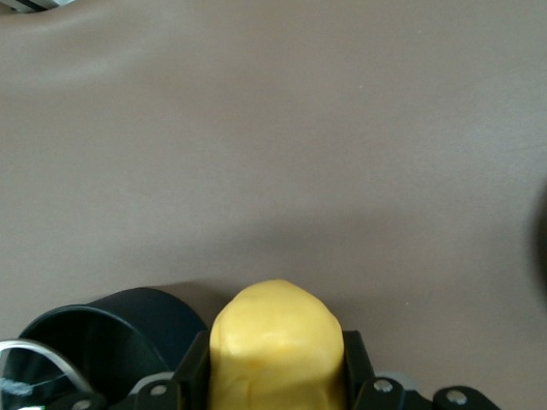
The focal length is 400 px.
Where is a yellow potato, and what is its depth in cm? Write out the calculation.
Pixel: (277, 388)
Opposite edges: (211, 365), (342, 365)
Size in the image = 342 − 211 = 131 px
True size ≈ 4.4 cm
Distance from the camera = focal length × true size / size in the image = 400 × 4.4 / 131 = 13.4 cm
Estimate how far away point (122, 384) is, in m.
0.38
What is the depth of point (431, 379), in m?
0.34
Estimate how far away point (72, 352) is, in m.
0.38
